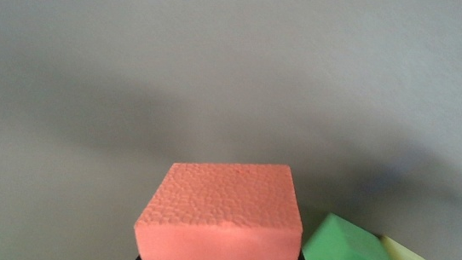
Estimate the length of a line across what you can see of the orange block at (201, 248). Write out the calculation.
Actual size ~ 5.9 cm
Edge pixels: (138, 248), (299, 248)
Size in pixels = 299 - 138 = 161 px
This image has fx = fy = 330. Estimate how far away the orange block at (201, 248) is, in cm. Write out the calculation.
Depth = focal length * actual size / size in pixels = 330 * 5.9 / 161 = 12.1 cm
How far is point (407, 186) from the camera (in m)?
0.34
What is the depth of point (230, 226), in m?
0.12
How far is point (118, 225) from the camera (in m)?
0.35
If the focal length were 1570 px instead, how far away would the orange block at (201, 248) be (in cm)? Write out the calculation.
Depth = focal length * actual size / size in pixels = 1570 * 5.9 / 161 = 57.5 cm
